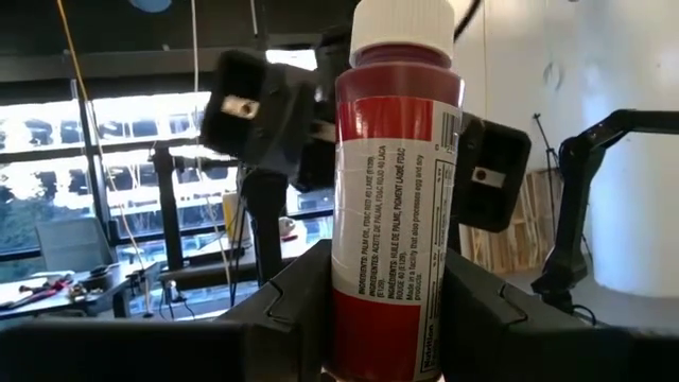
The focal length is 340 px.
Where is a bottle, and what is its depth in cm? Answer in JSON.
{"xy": [401, 89], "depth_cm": 7.6}
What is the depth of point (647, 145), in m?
2.50
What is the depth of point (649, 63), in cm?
240.7
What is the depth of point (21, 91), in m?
2.88
